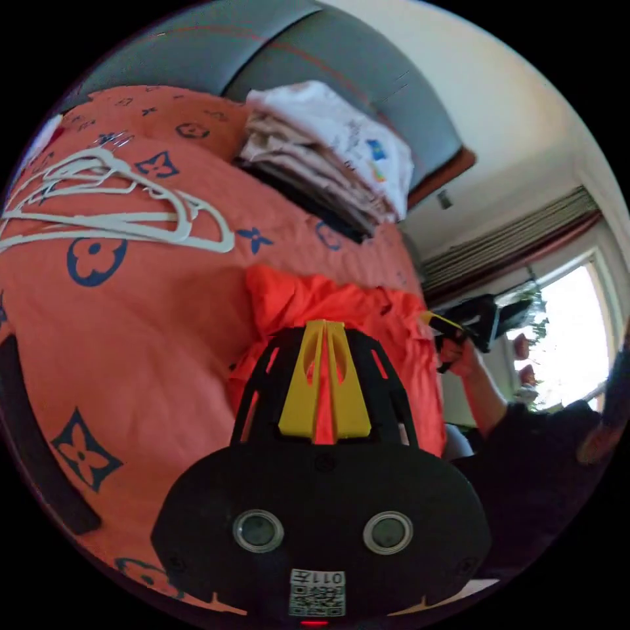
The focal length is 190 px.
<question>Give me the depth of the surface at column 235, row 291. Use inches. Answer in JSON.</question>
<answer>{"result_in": 7.1}</answer>
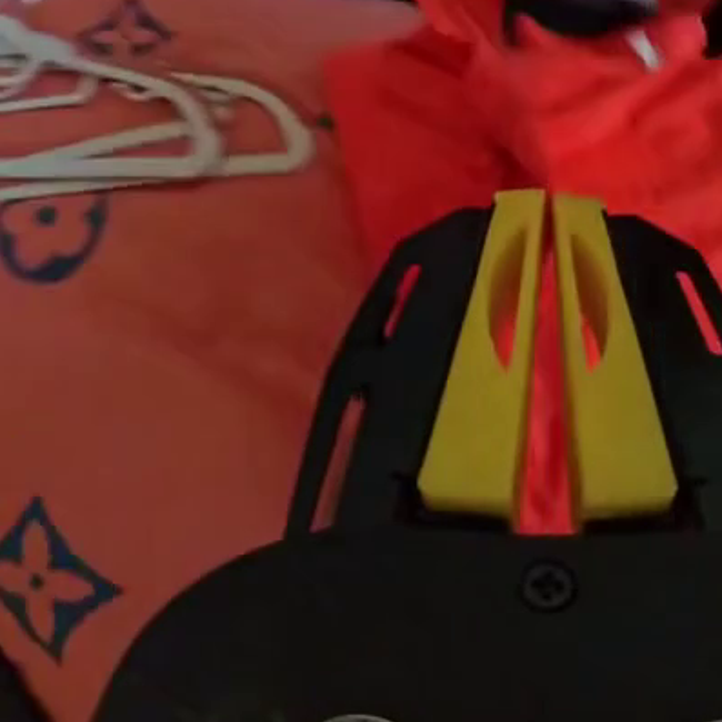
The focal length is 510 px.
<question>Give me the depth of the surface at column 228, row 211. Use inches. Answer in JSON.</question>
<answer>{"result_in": 10.1}</answer>
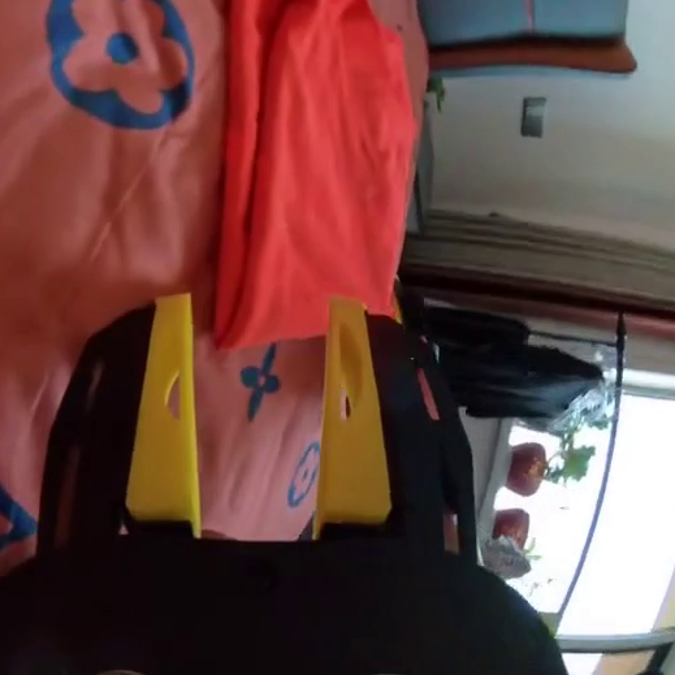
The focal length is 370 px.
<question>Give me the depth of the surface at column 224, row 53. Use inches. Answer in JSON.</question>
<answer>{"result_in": 5.2}</answer>
